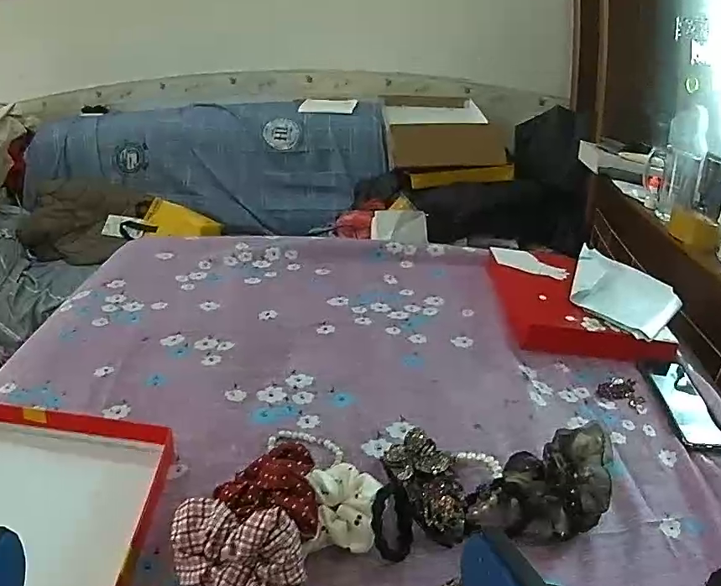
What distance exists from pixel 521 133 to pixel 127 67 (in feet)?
5.176

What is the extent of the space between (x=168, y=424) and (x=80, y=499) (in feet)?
0.381

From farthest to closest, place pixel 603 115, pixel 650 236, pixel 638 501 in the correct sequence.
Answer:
pixel 603 115
pixel 650 236
pixel 638 501

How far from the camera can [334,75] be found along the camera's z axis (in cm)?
187.2

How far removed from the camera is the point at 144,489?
1.173 feet

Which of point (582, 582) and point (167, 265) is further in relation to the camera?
point (167, 265)

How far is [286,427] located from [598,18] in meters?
1.679

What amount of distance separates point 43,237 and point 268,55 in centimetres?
109.8

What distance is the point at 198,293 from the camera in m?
0.673

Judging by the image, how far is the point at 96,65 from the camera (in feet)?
6.102

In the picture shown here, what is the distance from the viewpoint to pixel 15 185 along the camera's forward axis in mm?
1774

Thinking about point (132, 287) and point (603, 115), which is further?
point (603, 115)

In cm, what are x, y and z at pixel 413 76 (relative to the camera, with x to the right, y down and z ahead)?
(23.3, -82.5, 185.7)

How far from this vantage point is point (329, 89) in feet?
6.183

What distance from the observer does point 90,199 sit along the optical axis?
1.690 m

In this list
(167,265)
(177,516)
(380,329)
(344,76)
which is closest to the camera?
(177,516)

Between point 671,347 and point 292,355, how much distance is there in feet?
1.631

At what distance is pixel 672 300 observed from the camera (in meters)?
0.695

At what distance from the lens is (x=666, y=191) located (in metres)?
0.937

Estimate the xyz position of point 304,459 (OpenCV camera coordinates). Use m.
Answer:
(-0.040, 0.122, 0.365)

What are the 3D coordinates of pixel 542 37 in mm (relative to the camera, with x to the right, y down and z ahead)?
(751, -1005, 1761)

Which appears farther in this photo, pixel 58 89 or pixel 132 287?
pixel 58 89

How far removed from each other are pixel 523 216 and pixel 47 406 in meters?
1.345
